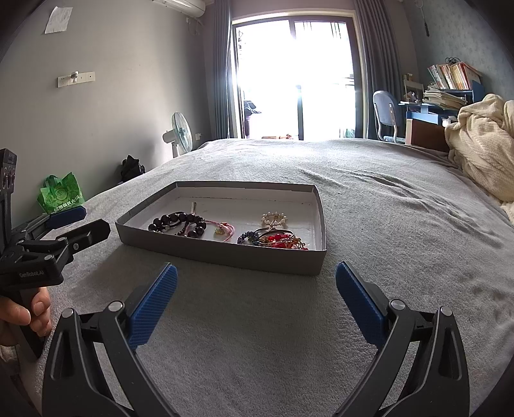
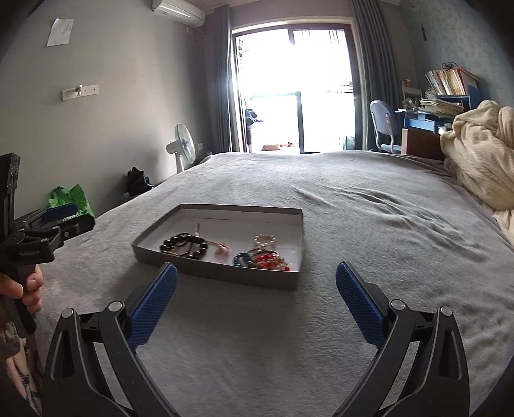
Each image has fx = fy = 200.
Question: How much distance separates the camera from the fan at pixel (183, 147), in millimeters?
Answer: The fan at pixel (183, 147) sits about 1770 mm away.

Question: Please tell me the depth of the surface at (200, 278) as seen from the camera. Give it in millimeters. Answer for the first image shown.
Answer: It's 202 mm away.

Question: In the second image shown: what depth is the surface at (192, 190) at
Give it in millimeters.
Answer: Roughly 657 mm.

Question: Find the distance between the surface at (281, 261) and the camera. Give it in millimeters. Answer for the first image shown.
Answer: About 197 mm.

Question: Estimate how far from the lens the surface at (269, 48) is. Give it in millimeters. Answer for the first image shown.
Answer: That's 2177 mm.

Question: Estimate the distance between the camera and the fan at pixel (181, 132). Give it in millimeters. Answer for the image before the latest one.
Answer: I'd estimate 1692 mm.

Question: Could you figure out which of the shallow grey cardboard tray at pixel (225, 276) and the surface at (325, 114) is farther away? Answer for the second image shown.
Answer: The surface at (325, 114) is the more distant one.

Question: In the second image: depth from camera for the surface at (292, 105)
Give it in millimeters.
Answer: It's about 2607 mm away.

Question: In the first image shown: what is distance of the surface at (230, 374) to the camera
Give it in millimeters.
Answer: 107 mm or so.

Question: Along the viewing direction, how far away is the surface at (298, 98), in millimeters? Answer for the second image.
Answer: Its depth is about 2368 mm.

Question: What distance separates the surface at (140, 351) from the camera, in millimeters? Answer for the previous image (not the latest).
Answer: Its depth is about 113 mm.

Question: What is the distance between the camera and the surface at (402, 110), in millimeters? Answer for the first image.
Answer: It's roughly 1338 mm from the lens.

